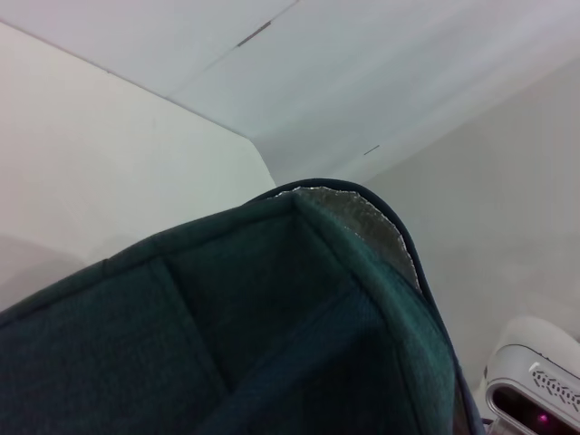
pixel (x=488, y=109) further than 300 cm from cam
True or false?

false

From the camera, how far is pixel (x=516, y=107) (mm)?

1409 mm

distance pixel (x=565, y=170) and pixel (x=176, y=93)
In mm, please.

1119 mm

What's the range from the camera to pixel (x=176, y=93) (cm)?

63.5 cm

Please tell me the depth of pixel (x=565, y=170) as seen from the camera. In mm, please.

1390 mm

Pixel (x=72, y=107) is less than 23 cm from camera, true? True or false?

false

